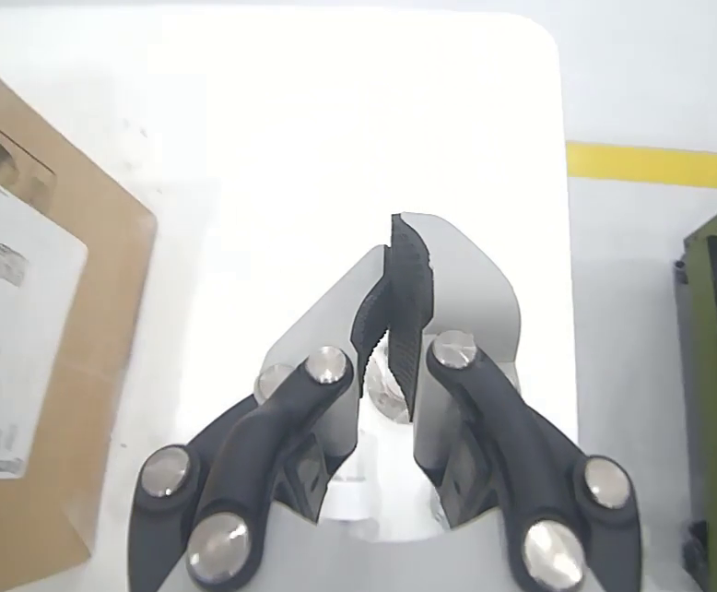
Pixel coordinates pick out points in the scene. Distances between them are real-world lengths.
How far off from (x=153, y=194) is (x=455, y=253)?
0.335m

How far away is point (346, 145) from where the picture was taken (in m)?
0.358

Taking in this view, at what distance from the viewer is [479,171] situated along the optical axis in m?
0.334

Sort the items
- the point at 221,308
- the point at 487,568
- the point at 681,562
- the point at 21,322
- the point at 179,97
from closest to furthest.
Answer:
the point at 487,568, the point at 21,322, the point at 221,308, the point at 179,97, the point at 681,562

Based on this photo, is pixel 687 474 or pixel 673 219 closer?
pixel 687 474

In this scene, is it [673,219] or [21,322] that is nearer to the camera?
[21,322]

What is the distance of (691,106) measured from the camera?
100.3 cm

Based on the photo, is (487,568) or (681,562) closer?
(487,568)

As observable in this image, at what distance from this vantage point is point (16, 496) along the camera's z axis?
23.8 cm

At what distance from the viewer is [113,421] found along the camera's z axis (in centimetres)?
31.7

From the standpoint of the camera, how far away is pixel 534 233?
313 mm

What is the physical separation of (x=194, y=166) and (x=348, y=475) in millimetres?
269

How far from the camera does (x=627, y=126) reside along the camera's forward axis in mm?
1007

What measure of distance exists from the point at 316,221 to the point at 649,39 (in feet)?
4.266

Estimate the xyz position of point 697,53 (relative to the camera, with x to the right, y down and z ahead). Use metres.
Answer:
(0.931, -0.665, 1.049)

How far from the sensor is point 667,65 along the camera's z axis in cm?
104.7

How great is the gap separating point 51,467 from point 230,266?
0.158 m

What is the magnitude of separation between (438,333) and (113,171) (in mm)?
380

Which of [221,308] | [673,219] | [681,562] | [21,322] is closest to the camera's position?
[21,322]

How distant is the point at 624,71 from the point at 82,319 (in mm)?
1318

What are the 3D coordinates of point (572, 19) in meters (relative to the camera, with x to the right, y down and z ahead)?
(0.605, -0.790, 1.129)

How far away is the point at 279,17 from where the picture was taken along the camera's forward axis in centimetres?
41.1

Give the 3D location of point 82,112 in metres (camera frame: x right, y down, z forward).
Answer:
(-0.258, -0.169, 0.407)
